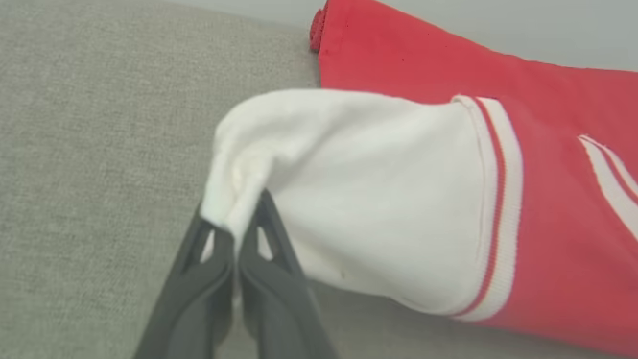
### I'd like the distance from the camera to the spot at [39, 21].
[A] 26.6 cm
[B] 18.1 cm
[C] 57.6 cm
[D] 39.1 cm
[A] 26.6 cm

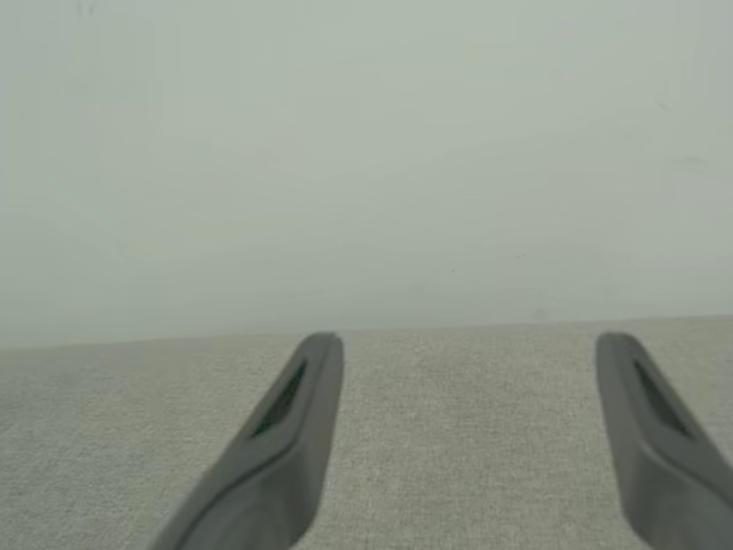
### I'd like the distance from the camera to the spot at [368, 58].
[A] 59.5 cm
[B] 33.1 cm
[A] 59.5 cm

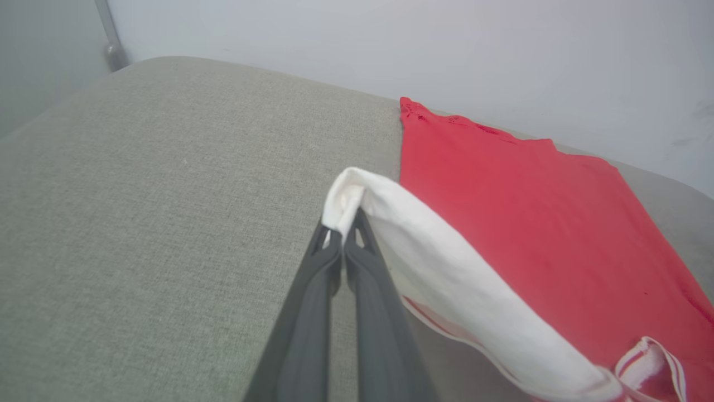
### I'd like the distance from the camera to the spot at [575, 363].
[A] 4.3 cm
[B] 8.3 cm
[B] 8.3 cm

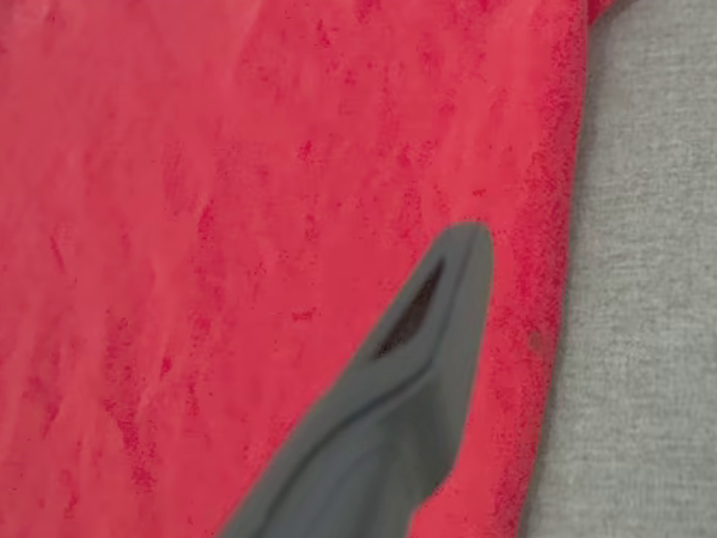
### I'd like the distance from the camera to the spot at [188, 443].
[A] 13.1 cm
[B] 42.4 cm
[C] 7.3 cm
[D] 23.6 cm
[D] 23.6 cm

